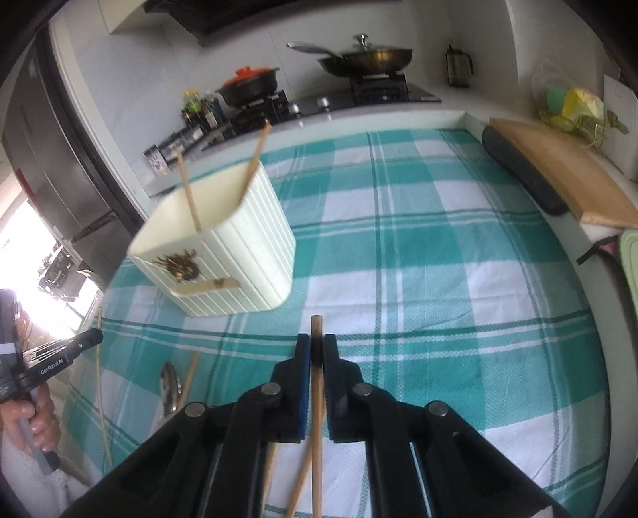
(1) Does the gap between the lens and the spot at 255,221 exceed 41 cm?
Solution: no
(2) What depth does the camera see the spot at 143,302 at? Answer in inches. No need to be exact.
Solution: Estimated at 14 in.
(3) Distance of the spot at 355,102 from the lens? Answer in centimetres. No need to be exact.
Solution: Looks like 59 cm.
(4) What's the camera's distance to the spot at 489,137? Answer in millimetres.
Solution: About 327 mm.
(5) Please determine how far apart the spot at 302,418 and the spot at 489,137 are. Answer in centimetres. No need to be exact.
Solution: Looks like 53 cm.
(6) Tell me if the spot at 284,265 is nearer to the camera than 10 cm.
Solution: no
